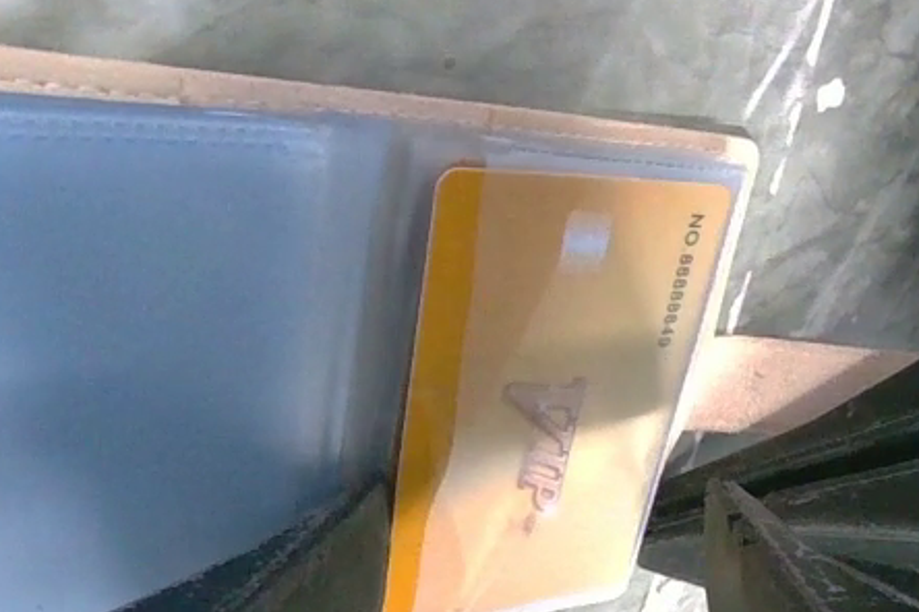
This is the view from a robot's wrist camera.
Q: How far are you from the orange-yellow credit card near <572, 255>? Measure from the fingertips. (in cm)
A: 4.0 centimeters in a straight line.
